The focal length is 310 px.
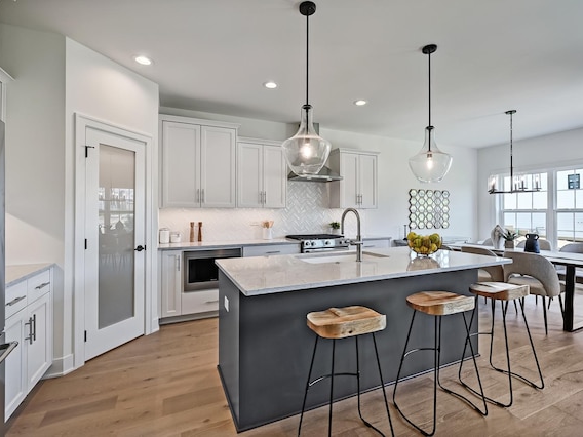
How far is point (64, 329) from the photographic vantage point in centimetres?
248

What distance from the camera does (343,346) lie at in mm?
2130

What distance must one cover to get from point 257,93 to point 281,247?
1.99m

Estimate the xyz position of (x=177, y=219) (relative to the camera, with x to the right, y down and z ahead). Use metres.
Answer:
(-1.56, 0.01, 4.16)

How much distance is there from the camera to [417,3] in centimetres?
211

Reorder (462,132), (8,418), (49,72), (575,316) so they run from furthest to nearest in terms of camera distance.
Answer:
(462,132), (575,316), (49,72), (8,418)

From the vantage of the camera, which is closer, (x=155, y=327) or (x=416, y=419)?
(x=416, y=419)

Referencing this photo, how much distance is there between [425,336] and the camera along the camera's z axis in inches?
96.7

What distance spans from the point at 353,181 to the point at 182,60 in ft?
10.2

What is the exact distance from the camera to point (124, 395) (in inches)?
85.4

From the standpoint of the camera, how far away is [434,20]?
229 centimetres

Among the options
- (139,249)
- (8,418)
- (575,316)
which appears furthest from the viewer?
(575,316)

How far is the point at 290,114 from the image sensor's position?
4481mm

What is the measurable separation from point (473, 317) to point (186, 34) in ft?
11.3

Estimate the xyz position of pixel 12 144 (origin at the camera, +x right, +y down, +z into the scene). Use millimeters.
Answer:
(-2147, -573, 2346)

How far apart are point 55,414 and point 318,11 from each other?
3.25 m

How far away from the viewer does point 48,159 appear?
244cm

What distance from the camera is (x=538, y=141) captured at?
225 inches

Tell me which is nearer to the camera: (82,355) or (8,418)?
(8,418)

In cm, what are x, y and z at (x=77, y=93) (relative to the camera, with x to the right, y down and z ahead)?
(-181, -105, 258)

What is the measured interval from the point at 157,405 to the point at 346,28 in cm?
308

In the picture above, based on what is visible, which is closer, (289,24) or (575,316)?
(289,24)

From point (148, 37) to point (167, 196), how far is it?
1.79 m
